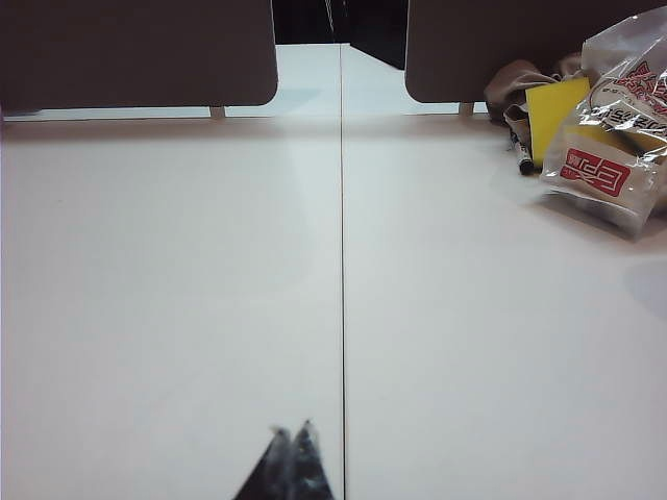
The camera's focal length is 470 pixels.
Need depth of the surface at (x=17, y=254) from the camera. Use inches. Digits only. 16.7
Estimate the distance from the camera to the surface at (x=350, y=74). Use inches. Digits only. 40.6
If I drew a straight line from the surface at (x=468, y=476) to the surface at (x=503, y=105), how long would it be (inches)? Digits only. 22.4
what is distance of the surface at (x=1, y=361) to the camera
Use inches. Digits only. 12.2
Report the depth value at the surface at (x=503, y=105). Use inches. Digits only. 26.7
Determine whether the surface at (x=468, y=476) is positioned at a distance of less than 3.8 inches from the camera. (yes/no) No
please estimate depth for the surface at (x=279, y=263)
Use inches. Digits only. 15.9
